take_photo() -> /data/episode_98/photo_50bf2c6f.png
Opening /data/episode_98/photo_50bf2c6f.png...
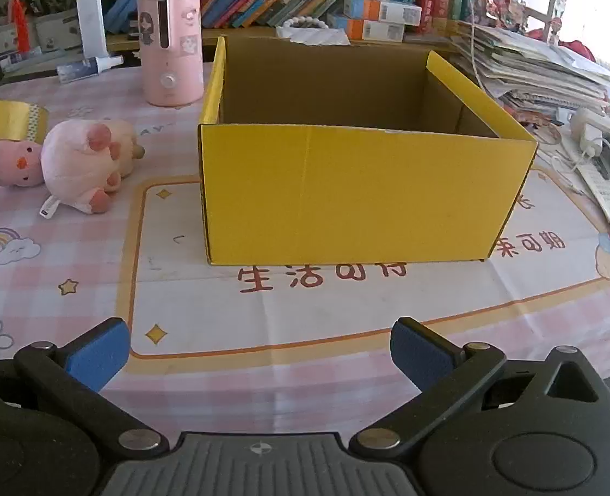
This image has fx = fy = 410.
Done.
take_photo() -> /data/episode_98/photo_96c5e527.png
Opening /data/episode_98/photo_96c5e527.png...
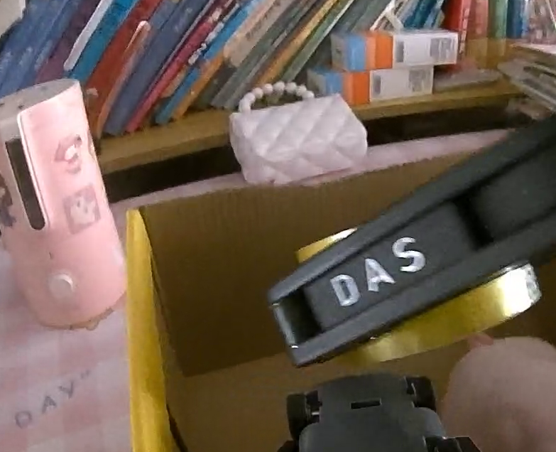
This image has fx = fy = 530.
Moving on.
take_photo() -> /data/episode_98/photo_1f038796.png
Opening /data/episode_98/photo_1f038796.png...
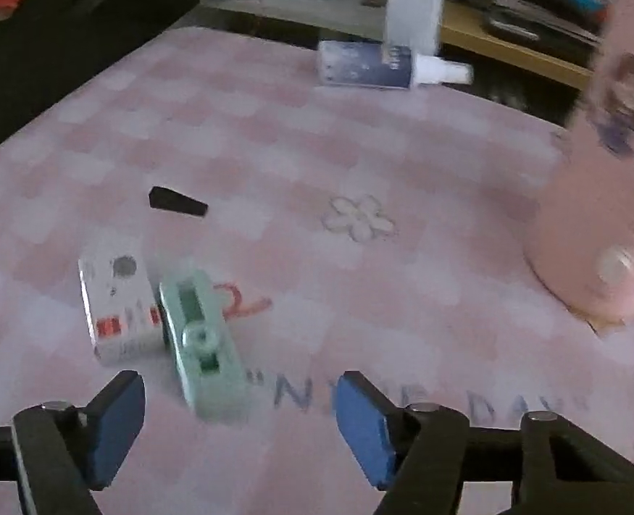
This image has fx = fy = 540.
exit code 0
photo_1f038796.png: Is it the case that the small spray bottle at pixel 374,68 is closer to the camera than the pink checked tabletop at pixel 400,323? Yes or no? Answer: No
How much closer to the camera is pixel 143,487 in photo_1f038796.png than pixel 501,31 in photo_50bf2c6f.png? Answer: 0.422 m
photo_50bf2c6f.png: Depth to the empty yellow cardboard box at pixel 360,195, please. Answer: 0.271 m
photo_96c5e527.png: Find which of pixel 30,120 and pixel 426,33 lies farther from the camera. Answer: Pixel 426,33
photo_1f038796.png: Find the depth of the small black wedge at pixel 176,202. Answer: 0.288 m
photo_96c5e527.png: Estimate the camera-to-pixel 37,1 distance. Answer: 0.509 m
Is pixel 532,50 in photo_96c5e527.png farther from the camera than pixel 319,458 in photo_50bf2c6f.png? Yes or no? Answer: Yes
